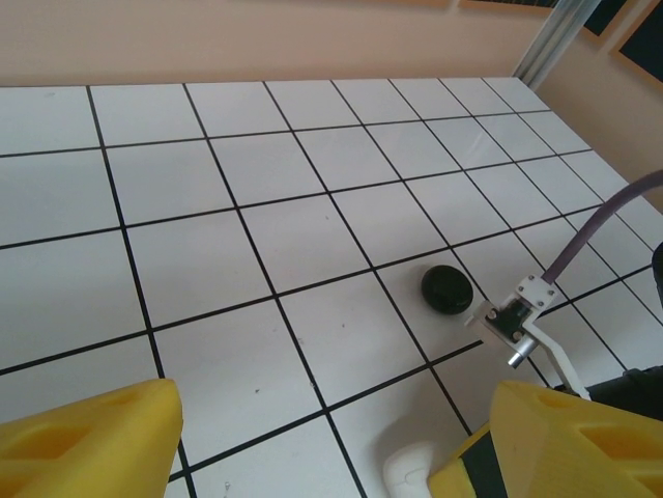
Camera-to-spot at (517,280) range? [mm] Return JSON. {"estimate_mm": 431}
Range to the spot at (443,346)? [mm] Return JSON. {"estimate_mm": 359}
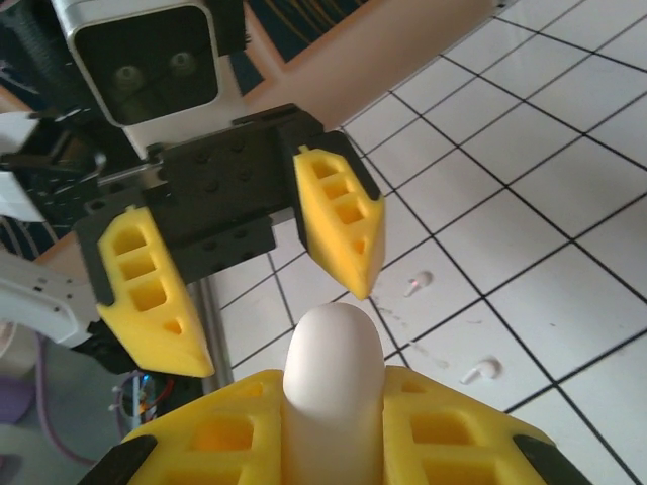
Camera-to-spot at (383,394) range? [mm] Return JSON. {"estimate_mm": 81}
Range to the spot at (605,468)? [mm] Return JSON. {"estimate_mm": 283}
